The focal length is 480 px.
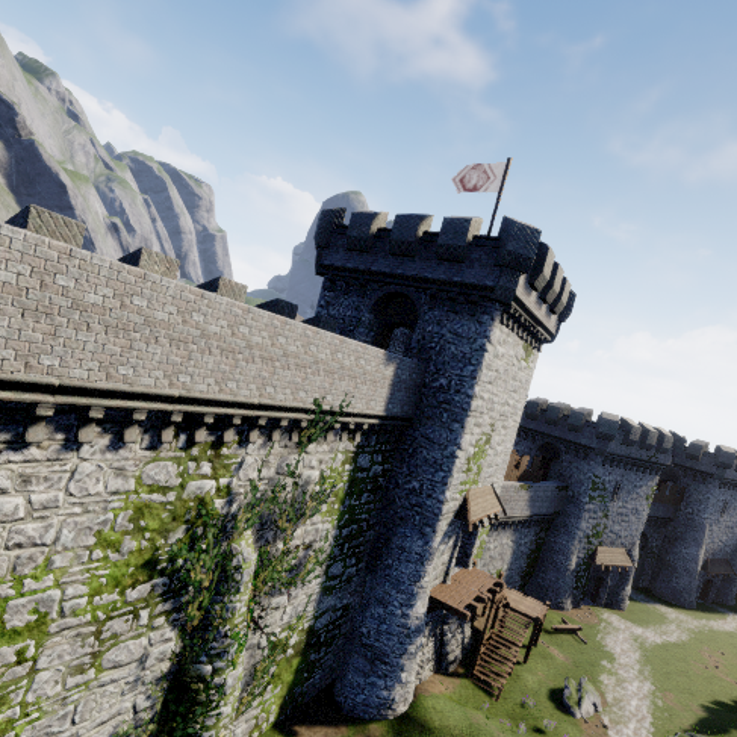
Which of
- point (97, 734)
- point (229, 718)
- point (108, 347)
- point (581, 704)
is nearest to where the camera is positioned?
point (108, 347)

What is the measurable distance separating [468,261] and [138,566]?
1737cm

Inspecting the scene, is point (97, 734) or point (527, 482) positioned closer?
point (97, 734)

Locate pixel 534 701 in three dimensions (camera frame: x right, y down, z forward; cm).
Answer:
(937, 1875, 2574)

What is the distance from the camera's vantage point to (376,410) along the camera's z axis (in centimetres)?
1963

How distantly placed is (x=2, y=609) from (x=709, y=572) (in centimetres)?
6241

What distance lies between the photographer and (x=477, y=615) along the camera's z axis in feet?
112

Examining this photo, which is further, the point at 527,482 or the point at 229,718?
the point at 527,482

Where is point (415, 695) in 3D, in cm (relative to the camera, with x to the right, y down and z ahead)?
(229, 1593, 2225)

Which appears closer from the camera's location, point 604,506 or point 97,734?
point 97,734

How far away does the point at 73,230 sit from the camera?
1300cm

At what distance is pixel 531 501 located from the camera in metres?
38.1

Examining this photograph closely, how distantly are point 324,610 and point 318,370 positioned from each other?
1169cm

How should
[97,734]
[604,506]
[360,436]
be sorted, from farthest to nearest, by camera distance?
[604,506], [360,436], [97,734]

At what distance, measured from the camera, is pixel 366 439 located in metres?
20.3

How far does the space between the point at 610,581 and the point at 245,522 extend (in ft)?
139

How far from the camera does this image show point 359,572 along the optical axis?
74.3 feet

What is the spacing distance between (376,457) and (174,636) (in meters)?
10.7

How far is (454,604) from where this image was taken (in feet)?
71.8

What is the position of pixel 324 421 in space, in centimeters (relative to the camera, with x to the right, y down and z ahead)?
(-155, 192, 1698)

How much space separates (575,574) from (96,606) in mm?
41245

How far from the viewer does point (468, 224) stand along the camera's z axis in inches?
853

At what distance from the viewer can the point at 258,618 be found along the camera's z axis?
52.4ft
